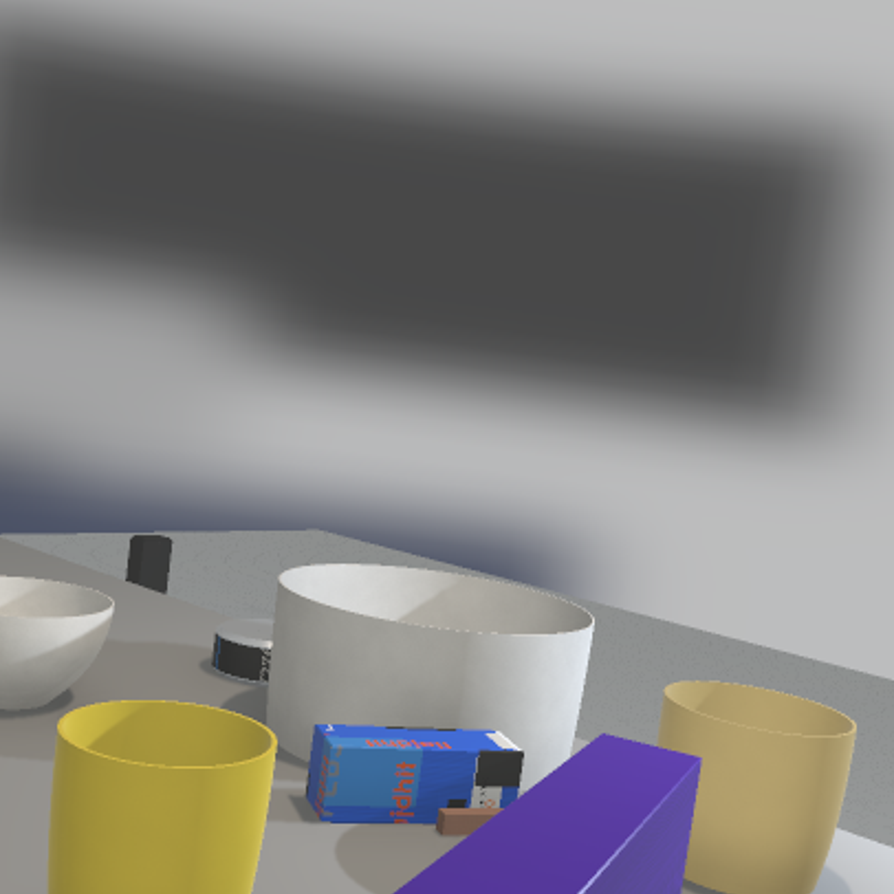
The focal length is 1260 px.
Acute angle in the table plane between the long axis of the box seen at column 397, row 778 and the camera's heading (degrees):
70
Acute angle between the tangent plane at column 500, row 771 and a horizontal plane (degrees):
90
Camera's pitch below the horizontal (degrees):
3
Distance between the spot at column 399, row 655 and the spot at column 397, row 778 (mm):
81
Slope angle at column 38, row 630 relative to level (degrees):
86
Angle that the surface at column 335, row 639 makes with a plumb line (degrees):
1
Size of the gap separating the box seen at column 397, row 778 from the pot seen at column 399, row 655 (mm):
8
